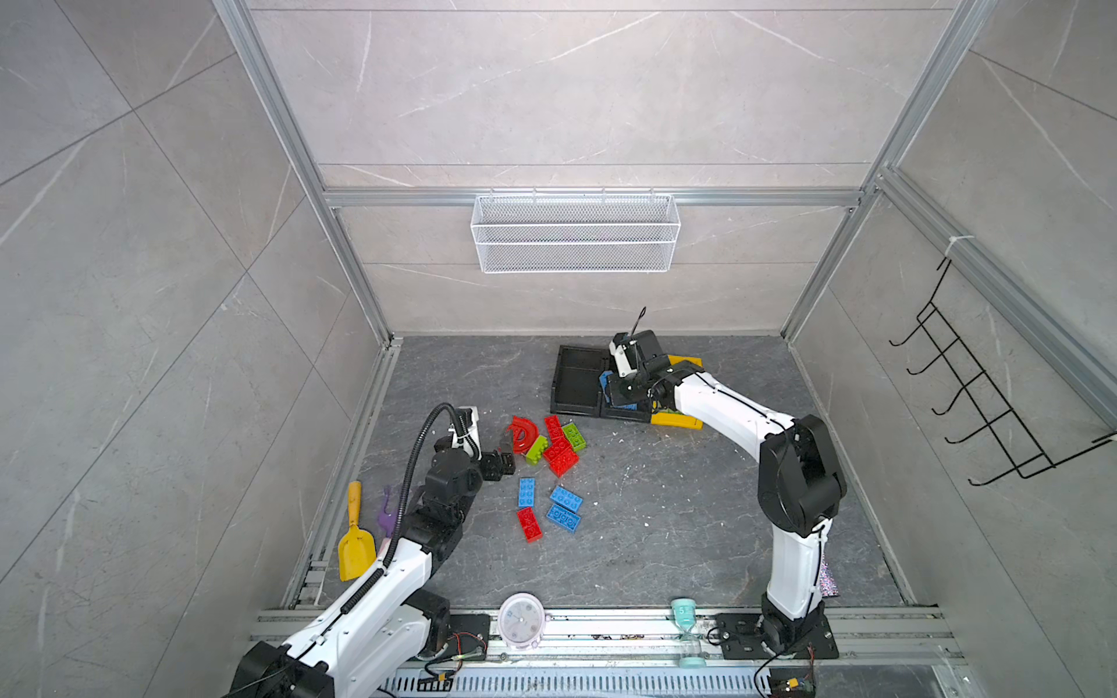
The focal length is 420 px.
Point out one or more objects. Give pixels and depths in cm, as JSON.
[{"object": "blue lego", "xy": [559, 495], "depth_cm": 90.5}, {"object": "green lego", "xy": [577, 442], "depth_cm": 99.1}, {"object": "white wire mesh basket", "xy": [603, 238], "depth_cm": 95.8}, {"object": "blue lego", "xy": [566, 518], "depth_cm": 87.0}, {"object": "red lego brick", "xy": [530, 524], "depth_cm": 86.5}, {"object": "green lego beside arch", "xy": [539, 446], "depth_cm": 96.9}]
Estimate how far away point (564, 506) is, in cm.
88.9
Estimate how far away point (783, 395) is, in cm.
110.4
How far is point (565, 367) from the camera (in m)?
1.095
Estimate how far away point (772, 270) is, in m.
1.111
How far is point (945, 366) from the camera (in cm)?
74.0
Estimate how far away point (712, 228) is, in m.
1.014
